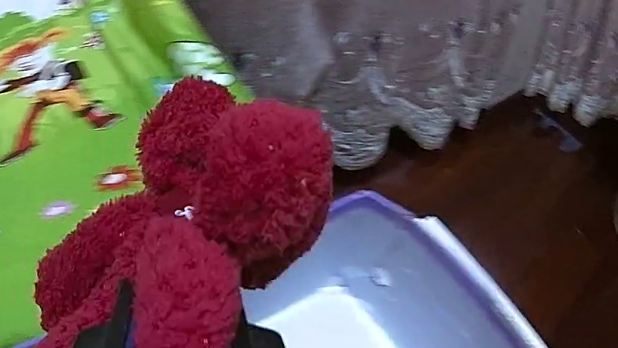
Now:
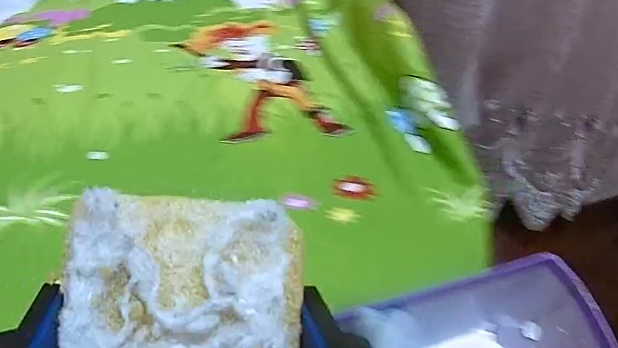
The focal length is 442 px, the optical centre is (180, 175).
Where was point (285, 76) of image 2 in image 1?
[64, 80]
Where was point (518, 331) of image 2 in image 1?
[369, 279]
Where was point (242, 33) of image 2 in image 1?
[33, 47]
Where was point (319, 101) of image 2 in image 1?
[93, 96]
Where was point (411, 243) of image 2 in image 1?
hidden
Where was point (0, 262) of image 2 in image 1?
out of view
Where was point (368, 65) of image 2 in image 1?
[143, 43]
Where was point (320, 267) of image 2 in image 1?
hidden
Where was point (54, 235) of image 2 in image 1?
out of view
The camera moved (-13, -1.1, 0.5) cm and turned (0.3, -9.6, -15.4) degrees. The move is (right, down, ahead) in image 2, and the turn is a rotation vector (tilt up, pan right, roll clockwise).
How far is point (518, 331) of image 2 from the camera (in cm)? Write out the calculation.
In image 1: (369, 279)
Lens distortion: too large to triangulate
Depth by eye ≈ 29.1 cm
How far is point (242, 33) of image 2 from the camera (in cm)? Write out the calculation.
In image 1: (33, 47)
Lens distortion: too large to triangulate
Depth by eye ≈ 54.7 cm
